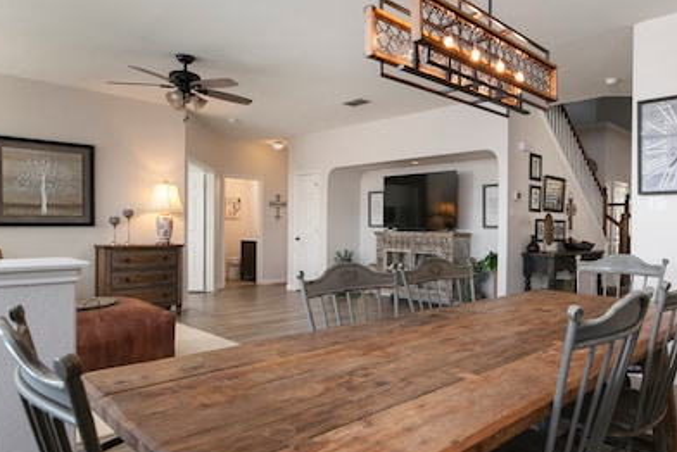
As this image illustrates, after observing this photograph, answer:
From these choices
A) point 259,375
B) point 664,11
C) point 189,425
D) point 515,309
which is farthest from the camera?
point 664,11

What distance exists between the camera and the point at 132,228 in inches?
239

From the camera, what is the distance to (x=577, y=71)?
418cm

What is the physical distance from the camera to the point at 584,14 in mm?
3041

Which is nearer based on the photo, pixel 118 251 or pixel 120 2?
pixel 120 2

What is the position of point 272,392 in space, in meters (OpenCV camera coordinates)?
(-0.15, 0.40, 1.20)

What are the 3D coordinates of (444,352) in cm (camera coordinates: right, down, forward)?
(34, 40, 149)

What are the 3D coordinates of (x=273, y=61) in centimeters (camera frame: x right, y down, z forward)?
(-54, -147, 444)

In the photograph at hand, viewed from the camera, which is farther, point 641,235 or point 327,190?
point 327,190

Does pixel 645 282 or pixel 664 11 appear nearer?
pixel 645 282

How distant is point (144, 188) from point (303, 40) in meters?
3.16

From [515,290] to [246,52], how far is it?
3725 mm

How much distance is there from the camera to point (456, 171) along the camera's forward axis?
6.83 m

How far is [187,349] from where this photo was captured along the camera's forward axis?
4424 mm

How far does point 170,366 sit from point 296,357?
1.12ft

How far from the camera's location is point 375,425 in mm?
978

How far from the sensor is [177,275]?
19.7 ft

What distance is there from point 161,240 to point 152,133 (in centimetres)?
129

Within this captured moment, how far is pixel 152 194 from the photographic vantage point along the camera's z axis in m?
6.18

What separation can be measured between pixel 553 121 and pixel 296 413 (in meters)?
6.07

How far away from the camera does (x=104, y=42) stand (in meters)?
4.19

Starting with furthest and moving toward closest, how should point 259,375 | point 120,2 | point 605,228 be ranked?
point 605,228, point 120,2, point 259,375

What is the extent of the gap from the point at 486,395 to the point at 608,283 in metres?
5.18
